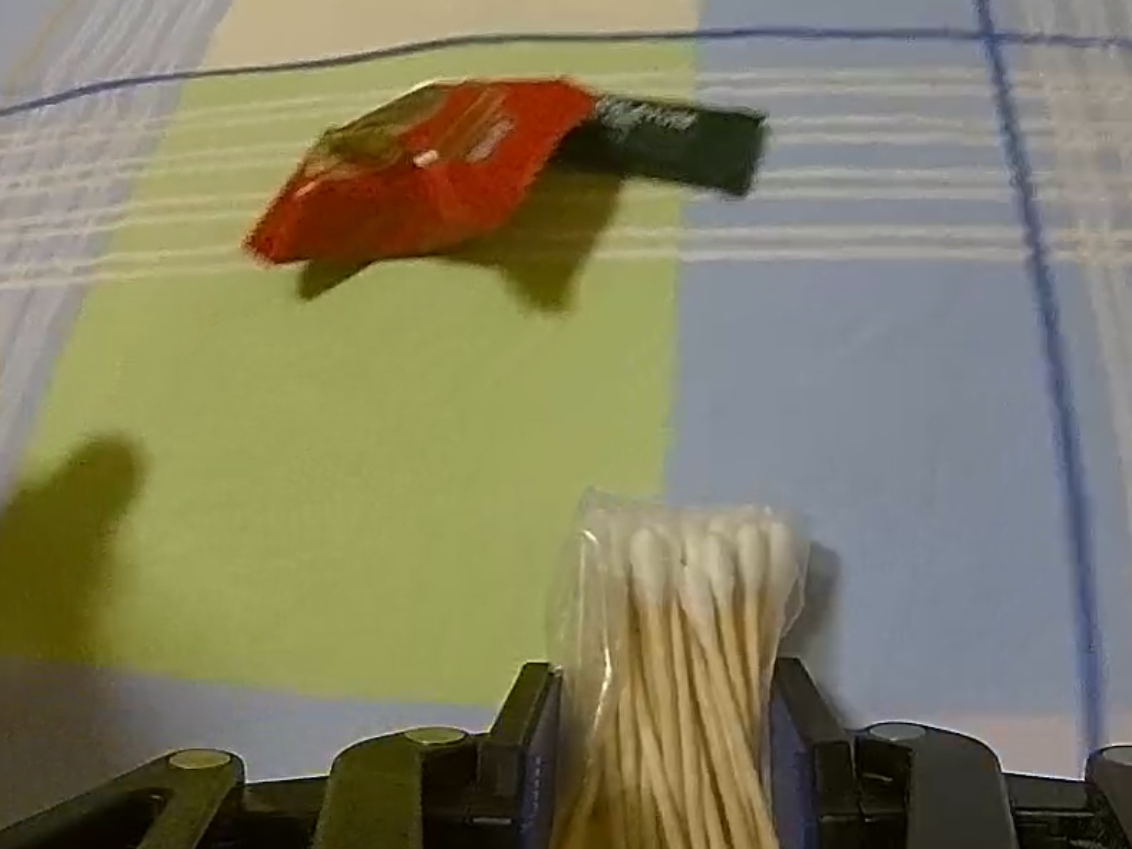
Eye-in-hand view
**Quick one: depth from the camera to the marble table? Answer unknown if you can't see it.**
unknown

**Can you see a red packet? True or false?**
true

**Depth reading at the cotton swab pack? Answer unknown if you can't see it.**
134 mm

